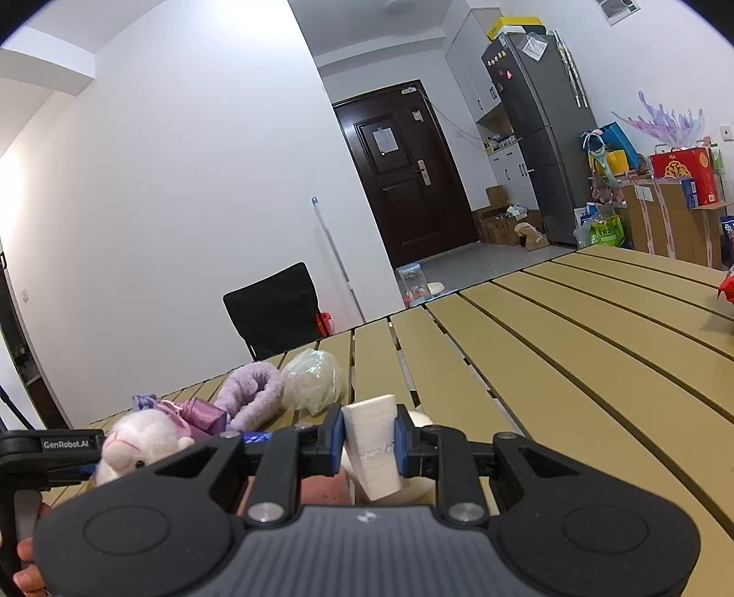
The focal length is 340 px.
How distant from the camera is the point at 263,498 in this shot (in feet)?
0.199

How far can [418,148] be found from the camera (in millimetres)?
3570

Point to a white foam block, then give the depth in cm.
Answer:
[373, 445], 12.5 cm

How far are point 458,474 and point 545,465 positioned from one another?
0.026m

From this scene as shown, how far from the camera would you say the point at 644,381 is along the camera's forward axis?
0.181 metres

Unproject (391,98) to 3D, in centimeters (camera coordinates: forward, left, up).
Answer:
(337.3, -27.7, 279.8)

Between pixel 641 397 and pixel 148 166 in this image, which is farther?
pixel 148 166

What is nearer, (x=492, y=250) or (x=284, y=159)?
(x=284, y=159)

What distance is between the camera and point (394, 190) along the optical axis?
12.223 ft

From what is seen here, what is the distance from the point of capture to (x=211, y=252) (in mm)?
1644

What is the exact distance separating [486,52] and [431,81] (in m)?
1.499

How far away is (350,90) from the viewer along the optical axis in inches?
131.38

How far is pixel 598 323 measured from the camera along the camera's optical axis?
27.8 cm

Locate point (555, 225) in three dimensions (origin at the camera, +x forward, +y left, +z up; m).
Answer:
(2.429, -1.557, 0.886)

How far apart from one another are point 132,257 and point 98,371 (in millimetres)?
894

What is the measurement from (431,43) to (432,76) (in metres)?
0.465

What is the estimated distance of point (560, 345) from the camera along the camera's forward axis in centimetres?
27.7

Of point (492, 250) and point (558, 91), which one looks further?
point (492, 250)
